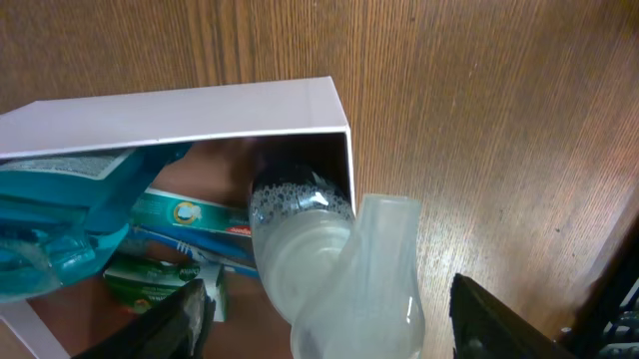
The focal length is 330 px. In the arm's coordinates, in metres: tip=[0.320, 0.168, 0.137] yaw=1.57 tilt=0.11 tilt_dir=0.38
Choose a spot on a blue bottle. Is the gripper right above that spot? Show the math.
Blue bottle: at (70, 193)
Going straight down, the gripper lands at: (316, 297)
Gap right in the image: about -0.093 m
Gap up in the image: about 0.010 m
Image right, in the arm's axes = (cos(yaw), sin(yaw)) = (cos(1.57), sin(1.57)) = (0.001, 1.000)
Image up, in the arm's axes = (-sin(yaw), cos(yaw)) = (-1.000, 0.001)
Move = gap right * image right + gap up * image up = -0.093 * (0.001, 1.000) + 0.010 * (-1.000, 0.001) = (-0.010, -0.093) m
Target = tip + move = (0.320, 0.168) + (-0.010, -0.093) = (0.310, 0.075) m
Length of the move = sqrt((-0.010)^2 + (-0.093)^2) = 0.094 m
Lined up (within 0.02 m)? 0.094 >= 0.02, so no
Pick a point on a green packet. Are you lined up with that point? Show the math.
Green packet: at (143, 279)
Going straight down, the gripper lands at: (316, 297)
Gap right in the image: about -0.128 m
Gap up in the image: about -0.114 m, after correcting for the viewing angle (in raw pixels, the point is above the landing spot)
Image right, in the arm's axes = (cos(yaw), sin(yaw)) = (cos(1.57), sin(1.57)) = (0.001, 1.000)
Image up, in the arm's axes = (-sin(yaw), cos(yaw)) = (-1.000, 0.001)
Move = gap right * image right + gap up * image up = -0.128 * (0.001, 1.000) + (-0.114) * (-1.000, 0.001) = (0.114, -0.128) m
Target = tip + move = (0.320, 0.168) + (0.114, -0.128) = (0.434, 0.040) m
Length of the move = sqrt(0.114^2 + (-0.128)^2) = 0.171 m
Lined up (within 0.02 m)? 0.171 >= 0.02, so no
